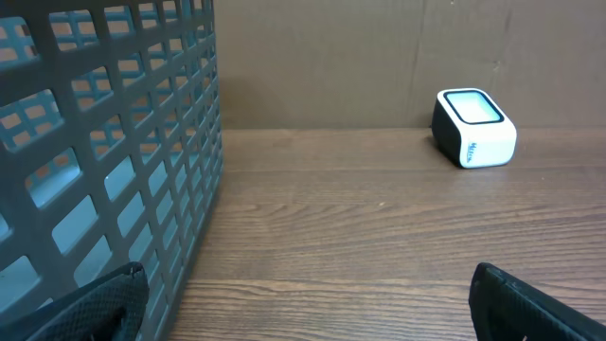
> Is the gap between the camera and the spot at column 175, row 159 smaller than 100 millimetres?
no
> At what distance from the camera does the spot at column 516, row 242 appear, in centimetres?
The camera is 33.7 centimetres from the spot at column 516, row 242.
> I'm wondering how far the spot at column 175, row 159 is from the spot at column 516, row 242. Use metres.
My estimate is 0.361 metres.
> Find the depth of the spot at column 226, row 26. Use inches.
Looks like 21.6 inches.
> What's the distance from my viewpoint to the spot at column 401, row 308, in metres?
The spot at column 401, row 308 sits about 0.272 metres away.
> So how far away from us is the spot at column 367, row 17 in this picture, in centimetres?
Roughly 52.8 centimetres from the viewpoint.
